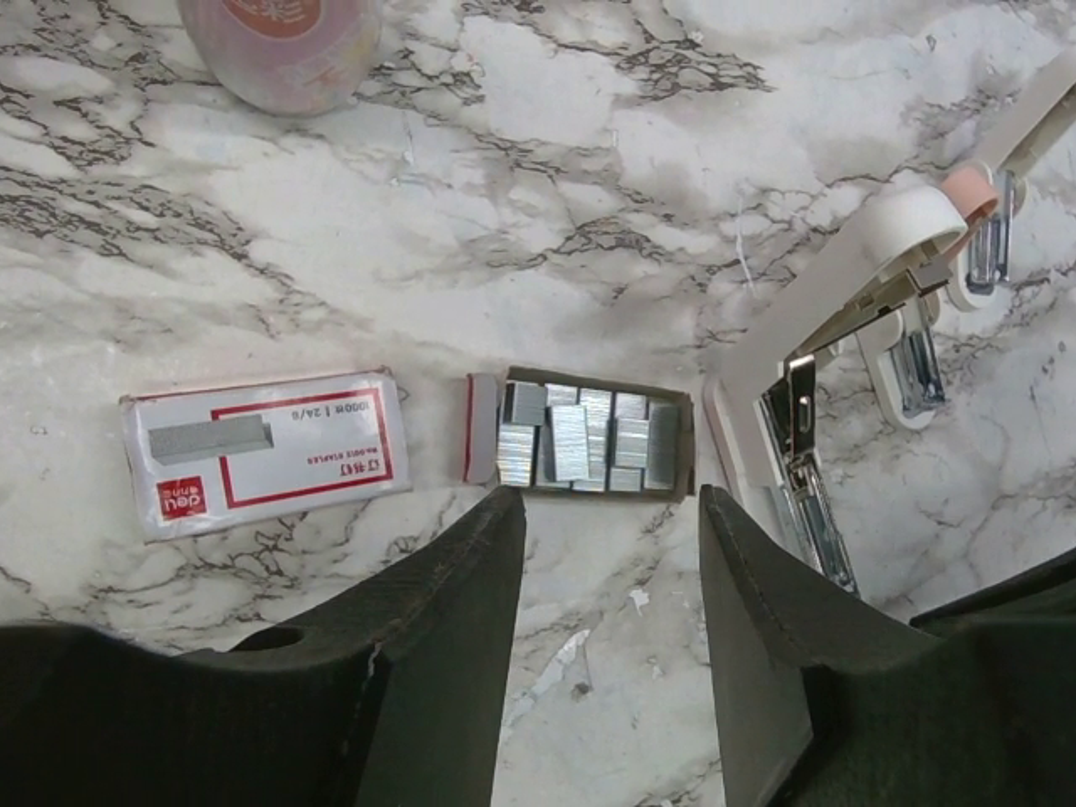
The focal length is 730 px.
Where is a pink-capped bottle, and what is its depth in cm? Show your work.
Position in the image: (284, 49)
Opposite edges: (202, 58), (374, 58)
Apparent span = 374 - 202 = 172 px
True span ≈ 4.3 cm
Depth = focal length · true span / apparent span = 730 · 4.3 / 172 = 18.2 cm
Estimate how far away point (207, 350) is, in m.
0.206
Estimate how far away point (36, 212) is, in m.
0.189
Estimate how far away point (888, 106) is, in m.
0.328
